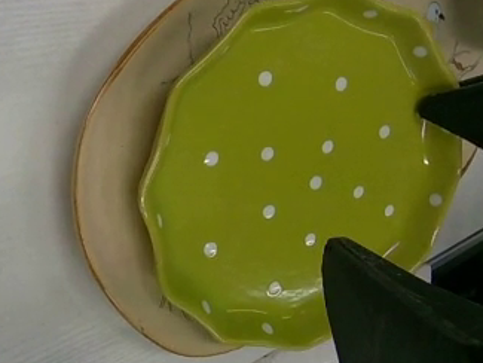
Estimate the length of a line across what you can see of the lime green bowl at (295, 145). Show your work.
Real span ≈ 19.3 cm
Opposite edges: (170, 301), (431, 39)
Span in the image = √((431 - 170)² + (301 - 39)²) = 370 px
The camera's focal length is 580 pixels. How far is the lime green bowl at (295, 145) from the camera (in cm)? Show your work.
Distance = focal length · real span / span in the image = 580 · 19.3 / 370 = 30.3 cm
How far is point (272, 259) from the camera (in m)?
0.320
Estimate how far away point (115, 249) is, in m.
0.280
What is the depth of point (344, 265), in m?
0.132
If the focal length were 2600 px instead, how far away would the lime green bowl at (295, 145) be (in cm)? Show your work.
Distance = focal length · real span / span in the image = 2600 · 19.3 / 370 = 135.6 cm
